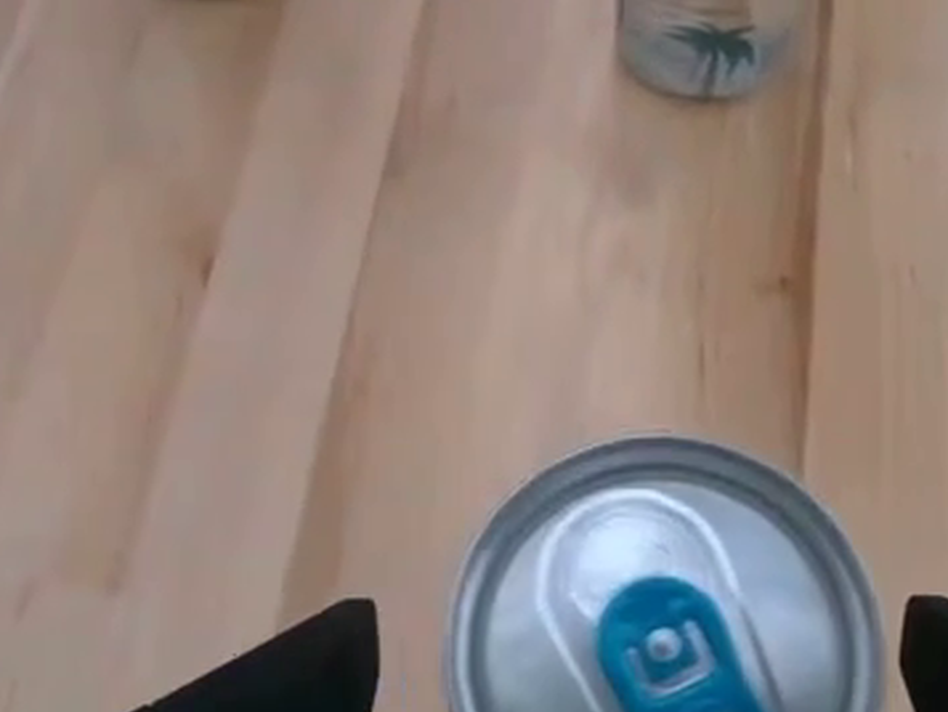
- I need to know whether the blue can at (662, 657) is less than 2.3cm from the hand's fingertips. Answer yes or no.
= Yes
